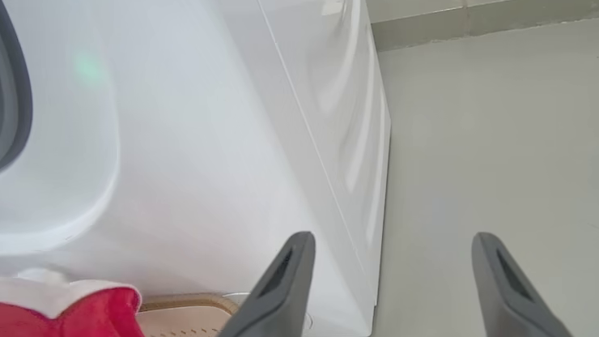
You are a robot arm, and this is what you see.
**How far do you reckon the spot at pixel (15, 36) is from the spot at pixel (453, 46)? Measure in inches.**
33.9 in

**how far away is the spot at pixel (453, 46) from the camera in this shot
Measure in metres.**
0.923 m

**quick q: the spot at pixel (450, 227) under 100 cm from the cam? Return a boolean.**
true

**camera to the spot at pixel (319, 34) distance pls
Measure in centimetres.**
35.7 cm

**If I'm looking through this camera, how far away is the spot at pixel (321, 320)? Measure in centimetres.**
40.8 cm

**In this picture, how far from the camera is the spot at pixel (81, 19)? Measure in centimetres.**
24.2 cm

